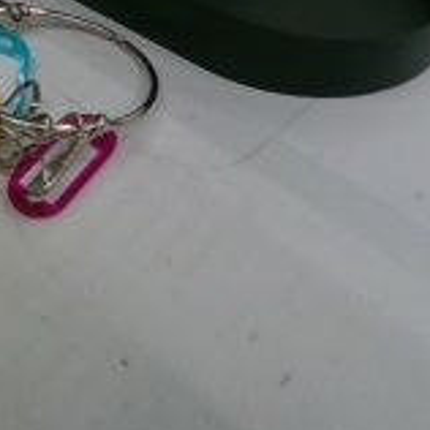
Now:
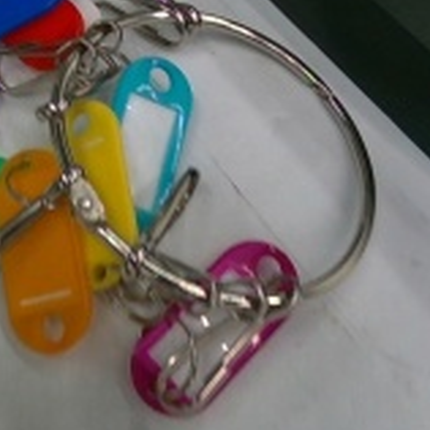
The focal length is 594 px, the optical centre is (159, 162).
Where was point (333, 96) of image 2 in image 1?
[125, 41]
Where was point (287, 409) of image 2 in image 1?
[119, 203]
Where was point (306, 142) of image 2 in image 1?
[112, 69]
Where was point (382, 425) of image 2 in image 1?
[183, 200]
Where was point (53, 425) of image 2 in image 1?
out of view
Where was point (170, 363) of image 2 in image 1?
[33, 185]
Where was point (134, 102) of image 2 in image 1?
out of view
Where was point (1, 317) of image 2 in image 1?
out of view
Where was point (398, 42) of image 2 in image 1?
out of view
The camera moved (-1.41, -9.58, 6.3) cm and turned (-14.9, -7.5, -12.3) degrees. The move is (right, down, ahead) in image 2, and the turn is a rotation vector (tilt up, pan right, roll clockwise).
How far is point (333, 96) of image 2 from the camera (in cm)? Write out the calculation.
Same point in image 1: (125, 41)
Lens distortion: small
Without the rotation = (125, 41) rotated by (14.9, 7.5, 12.3) degrees = (250, -129)
Disparity in y = -129 - 96 = -225 px
Pixels from centre = -129 - 162 = -291 px
Depth = (focal length * move down - pixels from centre * move ahead) / disparity = (594 * (-9.58) - (-291) * 6.3) / (-225) = (-5690.52 - (-1833.3)) / (-225) = -3857.22 / (-225) = 17.1 cm
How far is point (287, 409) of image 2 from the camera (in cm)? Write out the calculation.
Same point in image 1: (119, 203)
Lens distortion: small
Without the rotation = (119, 203) rotated by (14.9, 7.5, 12.3) degrees = (206, 47)
Disparity in y = 47 - 409 = -362 px
Pixels from centre = 47 - 162 = -115 px
Depth = (focal length * move down - pixels from centre * move ahead) / disparity = (594 * (-9.58) - (-115) * 6.3) / (-362) = (-5690.52 - (-724.5)) / (-362) = -4966.02 / (-362) = 13.7 cm
